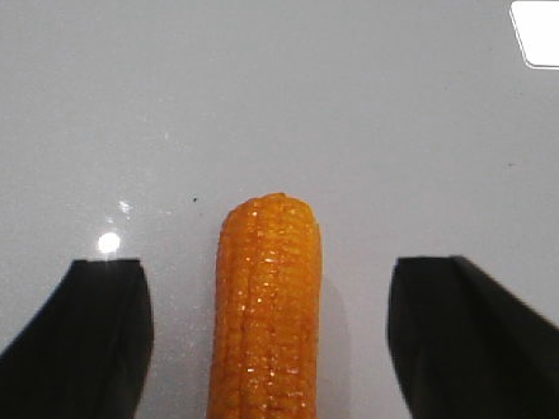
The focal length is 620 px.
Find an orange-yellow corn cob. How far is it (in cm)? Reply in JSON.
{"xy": [262, 415], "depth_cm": 21.1}
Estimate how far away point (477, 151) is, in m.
0.34
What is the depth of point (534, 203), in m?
0.32
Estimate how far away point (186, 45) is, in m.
0.39
